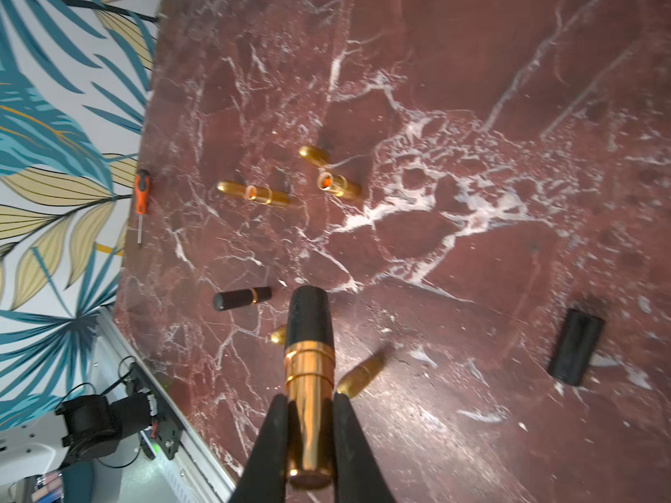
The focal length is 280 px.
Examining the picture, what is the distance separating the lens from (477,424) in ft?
0.848

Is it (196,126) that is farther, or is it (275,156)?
(196,126)

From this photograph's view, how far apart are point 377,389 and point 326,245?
0.504 feet

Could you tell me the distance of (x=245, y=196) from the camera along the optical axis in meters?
0.404

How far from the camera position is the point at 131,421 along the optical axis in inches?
18.45

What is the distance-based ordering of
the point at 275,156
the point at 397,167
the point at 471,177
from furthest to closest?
the point at 275,156 → the point at 397,167 → the point at 471,177

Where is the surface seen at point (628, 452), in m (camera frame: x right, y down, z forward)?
(0.198, 0.128, 0.216)

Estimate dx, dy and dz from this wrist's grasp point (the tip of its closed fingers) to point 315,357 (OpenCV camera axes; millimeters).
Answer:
(2, -14, 6)

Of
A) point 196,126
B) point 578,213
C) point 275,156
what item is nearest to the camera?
point 578,213

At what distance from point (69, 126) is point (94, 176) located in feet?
0.327

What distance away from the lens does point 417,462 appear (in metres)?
0.284

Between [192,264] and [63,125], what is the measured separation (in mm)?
387

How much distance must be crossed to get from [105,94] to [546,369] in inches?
32.20

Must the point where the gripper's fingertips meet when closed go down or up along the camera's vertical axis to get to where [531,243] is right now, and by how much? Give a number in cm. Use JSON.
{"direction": "up", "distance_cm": 5.6}

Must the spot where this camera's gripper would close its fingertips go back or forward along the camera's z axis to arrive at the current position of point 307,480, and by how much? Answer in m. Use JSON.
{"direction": "back", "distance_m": 0.020}

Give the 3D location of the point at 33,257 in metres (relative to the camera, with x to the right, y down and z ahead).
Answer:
(-0.634, 0.011, 0.530)

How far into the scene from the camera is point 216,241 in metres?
0.436

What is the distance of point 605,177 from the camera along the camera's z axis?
22.0cm

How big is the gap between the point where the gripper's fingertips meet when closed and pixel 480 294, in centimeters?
20.9

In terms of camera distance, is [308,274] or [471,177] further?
[308,274]

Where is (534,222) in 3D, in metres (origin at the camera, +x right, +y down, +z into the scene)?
(0.155, -0.021, 0.239)

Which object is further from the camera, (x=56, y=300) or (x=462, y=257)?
(x=56, y=300)

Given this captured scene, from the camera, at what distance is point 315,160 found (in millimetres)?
320

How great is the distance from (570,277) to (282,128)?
328 mm

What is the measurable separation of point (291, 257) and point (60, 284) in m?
0.616

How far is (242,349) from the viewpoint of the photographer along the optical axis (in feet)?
1.332

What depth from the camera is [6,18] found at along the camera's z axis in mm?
406
